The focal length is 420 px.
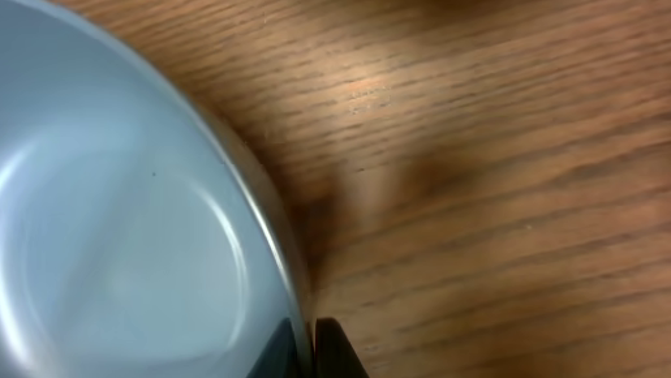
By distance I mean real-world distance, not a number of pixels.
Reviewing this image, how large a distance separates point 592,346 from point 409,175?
7.9 centimetres

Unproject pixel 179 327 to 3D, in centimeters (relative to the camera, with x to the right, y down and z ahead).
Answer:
(-5.3, 4.7, 13.8)

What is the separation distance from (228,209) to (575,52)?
0.116 m

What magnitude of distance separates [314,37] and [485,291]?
10.0 centimetres

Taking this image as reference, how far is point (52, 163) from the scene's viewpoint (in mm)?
135

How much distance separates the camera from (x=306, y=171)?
0.143 metres

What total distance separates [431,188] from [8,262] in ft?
0.477

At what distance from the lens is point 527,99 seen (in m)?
0.133

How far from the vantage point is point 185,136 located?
132mm

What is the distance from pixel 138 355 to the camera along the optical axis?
13.7cm

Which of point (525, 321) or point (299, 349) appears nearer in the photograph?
point (299, 349)

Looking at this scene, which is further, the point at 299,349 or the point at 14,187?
the point at 14,187

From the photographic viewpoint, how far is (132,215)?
0.450 feet

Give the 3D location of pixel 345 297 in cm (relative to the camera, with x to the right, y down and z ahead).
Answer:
(0.3, 3.7, 14.6)

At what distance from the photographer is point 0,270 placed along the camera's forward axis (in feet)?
0.444

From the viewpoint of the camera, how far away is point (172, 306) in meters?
0.139

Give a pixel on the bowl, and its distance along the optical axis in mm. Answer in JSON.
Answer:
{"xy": [74, 231], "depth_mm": 137}
